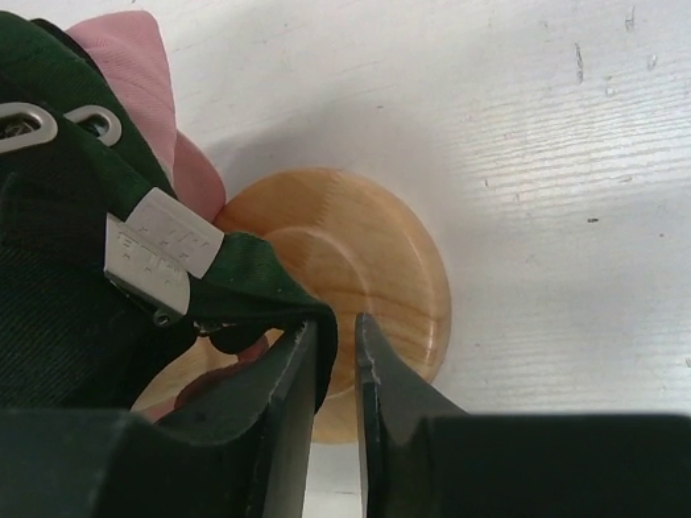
The distance separating the surface at (112, 237) and the surface at (439, 16) is roughly 19.7 centimeters.
Looking at the surface at (158, 121) and the surface at (439, 16), the one further back is the surface at (439, 16).
The surface at (605, 421) is at a depth of 3.3 centimeters.
